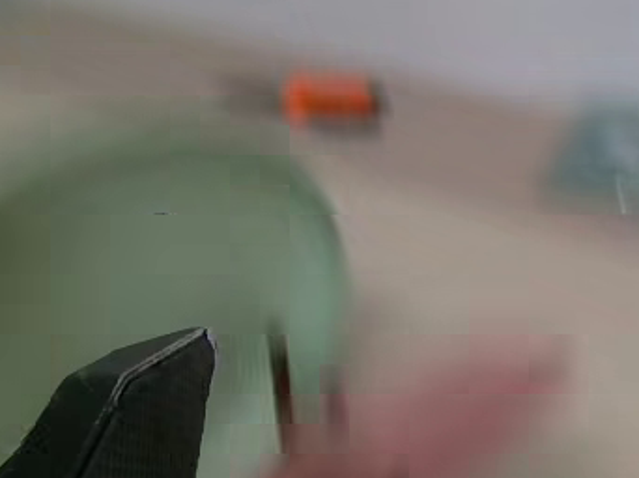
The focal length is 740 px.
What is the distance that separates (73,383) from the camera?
0.079m

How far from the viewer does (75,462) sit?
0.065m

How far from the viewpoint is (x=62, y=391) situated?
7.9 cm

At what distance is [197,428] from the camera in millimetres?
98

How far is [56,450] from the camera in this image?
0.221 feet

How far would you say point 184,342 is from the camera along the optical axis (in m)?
0.097

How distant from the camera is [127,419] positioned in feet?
0.242
